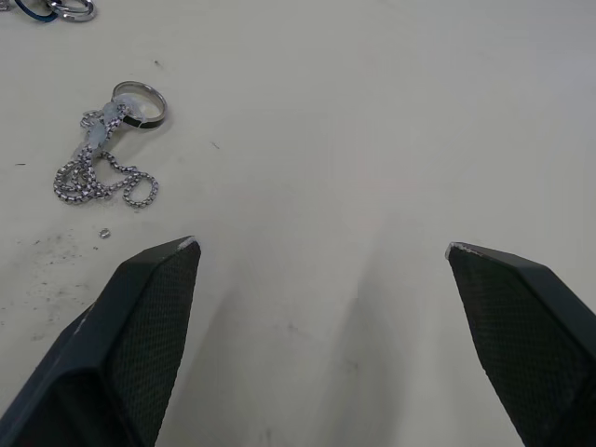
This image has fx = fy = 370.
Of the surface at (572, 373) and the surface at (333, 241), nearest the camera position is the surface at (572, 373).
Of the surface at (170, 113) and the surface at (387, 403), nearest the camera position is the surface at (387, 403).
Relative to the camera, the surface at (183, 133) sits at a depth of 147 mm.
The distance between the camera and the surface at (226, 227) comes out to 131 mm.
The surface at (222, 214) appears at a camera distance of 133 mm.
